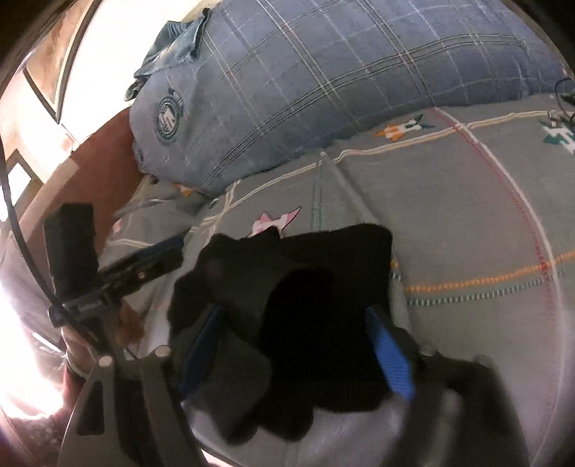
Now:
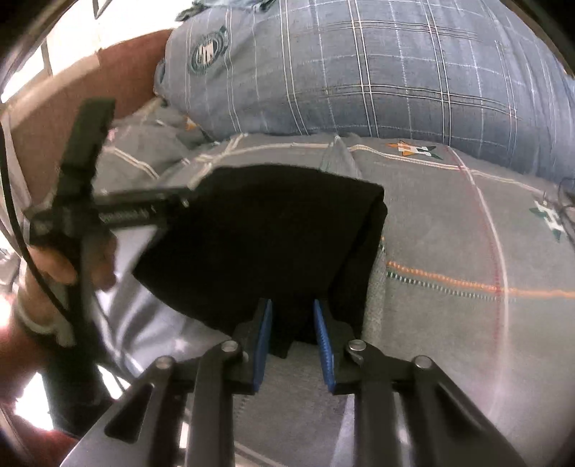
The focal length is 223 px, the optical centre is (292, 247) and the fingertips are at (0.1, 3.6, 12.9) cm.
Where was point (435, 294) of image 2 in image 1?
[472, 305]
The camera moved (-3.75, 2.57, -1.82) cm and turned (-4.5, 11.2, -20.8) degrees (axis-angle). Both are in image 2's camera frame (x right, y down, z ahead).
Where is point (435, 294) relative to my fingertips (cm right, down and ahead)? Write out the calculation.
Same point in image 1: (472, 305)
Lens distortion: too large to triangulate
Depth by eye ~ 14.3 cm
Right of the camera ~ 11.0 cm
Down from the camera ~ 3.7 cm
From the fingertips = (right, down, depth) - fingertips = (11.0, 3.7, 14.3) - (0.1, 3.6, 12.9) = (10.9, 0.1, 1.4) cm
Would closing now pinch that exact spot? no
